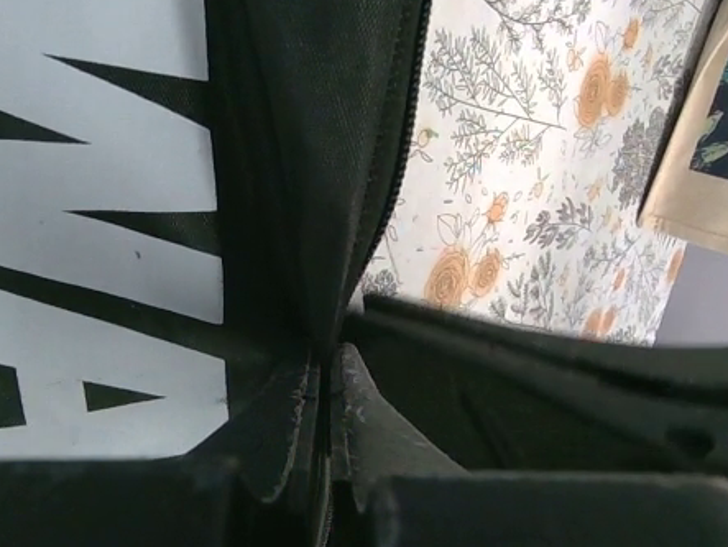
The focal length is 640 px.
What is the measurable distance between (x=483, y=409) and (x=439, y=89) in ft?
0.585

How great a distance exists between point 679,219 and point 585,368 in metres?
0.463

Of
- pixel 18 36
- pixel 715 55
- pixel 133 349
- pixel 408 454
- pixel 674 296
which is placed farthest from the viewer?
pixel 674 296

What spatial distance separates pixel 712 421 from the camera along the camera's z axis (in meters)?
0.130

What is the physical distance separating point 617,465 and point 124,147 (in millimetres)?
132

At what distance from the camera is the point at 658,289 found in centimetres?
68.3

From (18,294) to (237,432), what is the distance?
92 millimetres

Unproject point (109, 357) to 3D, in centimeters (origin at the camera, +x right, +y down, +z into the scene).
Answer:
(-6.7, 2.2, 16.5)

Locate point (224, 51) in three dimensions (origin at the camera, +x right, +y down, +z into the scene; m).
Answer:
(-0.034, -0.055, 0.155)

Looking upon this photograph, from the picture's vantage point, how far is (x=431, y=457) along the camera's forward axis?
0.273 ft

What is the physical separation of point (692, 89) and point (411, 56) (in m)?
0.464

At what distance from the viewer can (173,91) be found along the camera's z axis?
156 millimetres

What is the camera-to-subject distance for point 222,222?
170 mm

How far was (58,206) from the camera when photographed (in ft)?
0.494

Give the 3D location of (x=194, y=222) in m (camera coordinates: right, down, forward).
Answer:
(-0.045, -0.013, 0.167)

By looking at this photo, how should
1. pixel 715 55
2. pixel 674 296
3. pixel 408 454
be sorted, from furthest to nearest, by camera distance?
pixel 674 296 > pixel 715 55 > pixel 408 454

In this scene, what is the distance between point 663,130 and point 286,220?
1.558 feet

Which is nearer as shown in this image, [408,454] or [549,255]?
[408,454]

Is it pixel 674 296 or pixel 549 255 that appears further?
pixel 674 296

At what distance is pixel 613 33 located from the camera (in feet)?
1.332

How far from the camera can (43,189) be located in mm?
148

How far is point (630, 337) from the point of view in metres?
0.656
